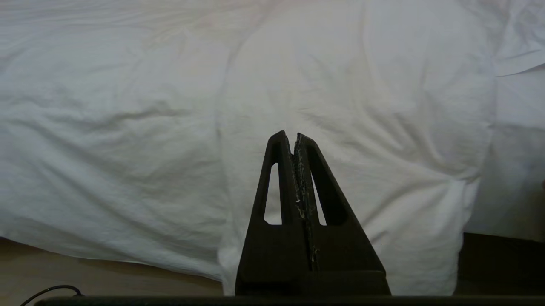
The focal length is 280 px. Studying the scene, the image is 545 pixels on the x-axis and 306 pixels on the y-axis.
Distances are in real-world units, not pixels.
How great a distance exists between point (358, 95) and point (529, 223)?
0.378 meters

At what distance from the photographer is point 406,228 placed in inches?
13.77

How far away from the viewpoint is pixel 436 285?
0.384 metres

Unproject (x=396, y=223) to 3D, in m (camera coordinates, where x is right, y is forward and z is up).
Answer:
(0.157, 0.348, -0.089)

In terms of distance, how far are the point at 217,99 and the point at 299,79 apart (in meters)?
0.134

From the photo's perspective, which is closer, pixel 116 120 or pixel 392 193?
pixel 392 193

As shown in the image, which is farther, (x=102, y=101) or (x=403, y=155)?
(x=102, y=101)

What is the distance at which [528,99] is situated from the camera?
390mm

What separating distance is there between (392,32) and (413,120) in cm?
12.7

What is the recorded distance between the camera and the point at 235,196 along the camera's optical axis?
0.380 meters

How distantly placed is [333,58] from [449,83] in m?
0.150

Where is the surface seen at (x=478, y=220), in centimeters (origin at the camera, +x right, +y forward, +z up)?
(35.0, 46.4, -11.4)

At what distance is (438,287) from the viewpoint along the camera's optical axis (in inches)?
15.27

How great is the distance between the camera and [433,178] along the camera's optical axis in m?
0.369

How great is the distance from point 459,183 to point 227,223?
0.353 m

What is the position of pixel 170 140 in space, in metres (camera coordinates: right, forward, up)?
(-0.164, 0.441, 0.021)

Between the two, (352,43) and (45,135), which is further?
(45,135)

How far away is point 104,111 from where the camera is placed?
1.491 feet

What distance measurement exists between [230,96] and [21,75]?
426mm

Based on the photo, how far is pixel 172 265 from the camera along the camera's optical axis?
543 millimetres

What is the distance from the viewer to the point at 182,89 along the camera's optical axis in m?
0.440
